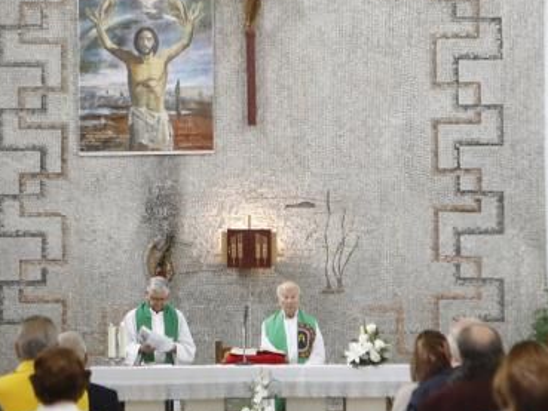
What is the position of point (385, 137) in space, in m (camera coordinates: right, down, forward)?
(1.00, -0.61, 17.78)

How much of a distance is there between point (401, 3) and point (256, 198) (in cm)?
219

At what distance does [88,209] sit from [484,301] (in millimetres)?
3609

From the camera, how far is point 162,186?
17.7m

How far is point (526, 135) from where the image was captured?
17775mm

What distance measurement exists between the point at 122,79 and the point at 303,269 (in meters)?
2.35

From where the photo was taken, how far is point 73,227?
17663mm

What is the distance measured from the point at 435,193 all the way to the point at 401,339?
1.33m

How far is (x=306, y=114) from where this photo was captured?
17.8 metres

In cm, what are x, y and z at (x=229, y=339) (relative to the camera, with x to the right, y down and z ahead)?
(-39, 118, 1760)

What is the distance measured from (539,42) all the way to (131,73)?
367 cm

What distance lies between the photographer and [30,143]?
58.2 ft

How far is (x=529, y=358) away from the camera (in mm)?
5396

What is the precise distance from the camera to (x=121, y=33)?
17.8 metres

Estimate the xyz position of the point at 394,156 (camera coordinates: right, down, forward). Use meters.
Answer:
(1.07, -0.44, 17.77)

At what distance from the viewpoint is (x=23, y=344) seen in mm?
8026

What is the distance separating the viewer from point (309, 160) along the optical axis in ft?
58.3

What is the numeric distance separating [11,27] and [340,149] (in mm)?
3158
